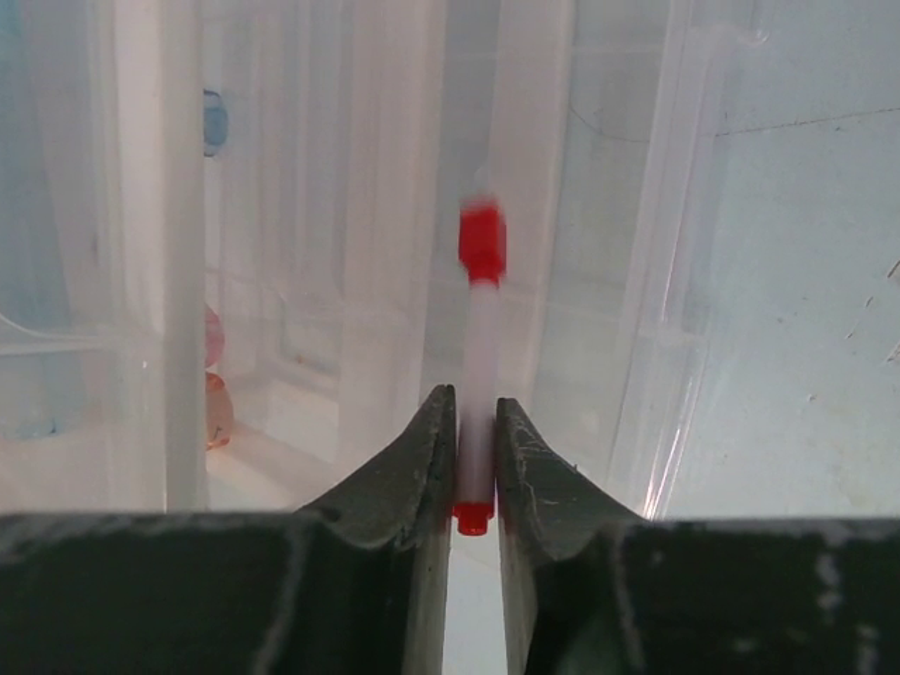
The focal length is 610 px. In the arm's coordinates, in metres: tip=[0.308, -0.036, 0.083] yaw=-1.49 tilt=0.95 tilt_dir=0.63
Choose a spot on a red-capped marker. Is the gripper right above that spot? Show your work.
Red-capped marker: pixel (473, 439)
Where the gripper would land: (606, 369)
Gap right in the image ≈ 0.010 m (measured in the arm's xy plane; from this camera angle, the point appears left of the landing spot)
Gap up in the image ≈ -0.002 m
Image right, in the arm's axes = (cos(yaw), sin(yaw)) = (cos(-1.49), sin(-1.49)) = (0.081, -0.997)
Image up, in the arm's axes = (-sin(yaw), cos(yaw)) = (0.997, 0.081)
Move = gap right * image right + gap up * image up = 0.010 * (0.081, -0.997) + (-0.002) * (0.997, 0.081) = (-0.001, -0.010) m
Target = tip + move = (0.308, -0.036) + (-0.001, -0.010) = (0.307, -0.046) m
Length of the move = sqrt((-0.001)^2 + (-0.010)^2) = 0.010 m
Lined up (within 0.02 m)? 0.010 < 0.02, so yes
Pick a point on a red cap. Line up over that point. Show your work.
Red cap: pixel (473, 512)
Where the gripper would land: (606, 369)
Gap right in the image ≈ 0.014 m (measured in the arm's xy plane; from this camera angle, the point appears left of the landing spot)
Gap up in the image ≈ -0.016 m
Image right, in the arm's axes = (cos(yaw), sin(yaw)) = (cos(-1.49), sin(-1.49)) = (0.081, -0.997)
Image up, in the arm's axes = (-sin(yaw), cos(yaw)) = (0.997, 0.081)
Move = gap right * image right + gap up * image up = 0.014 * (0.081, -0.997) + (-0.016) * (0.997, 0.081) = (-0.015, -0.015) m
Target = tip + move = (0.308, -0.036) + (-0.015, -0.015) = (0.293, -0.051) m
Length of the move = sqrt((-0.015)^2 + (-0.015)^2) = 0.021 m
Lined up to begin with (within 0.02 m)? 0.021 >= 0.02, so no
